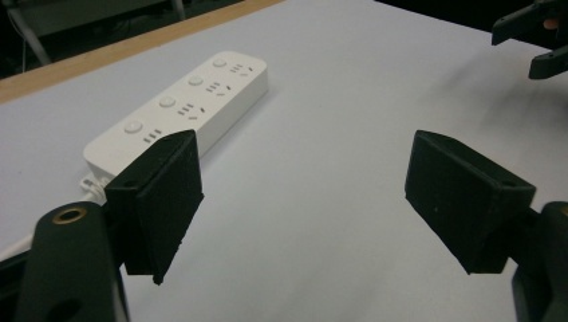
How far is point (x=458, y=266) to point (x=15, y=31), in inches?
78.6 inches
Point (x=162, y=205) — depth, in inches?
3.1 inches
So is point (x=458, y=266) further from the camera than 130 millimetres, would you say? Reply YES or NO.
YES
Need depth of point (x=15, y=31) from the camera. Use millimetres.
1407 millimetres
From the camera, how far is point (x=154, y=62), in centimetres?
38.7 centimetres
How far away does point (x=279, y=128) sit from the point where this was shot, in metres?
0.306 metres
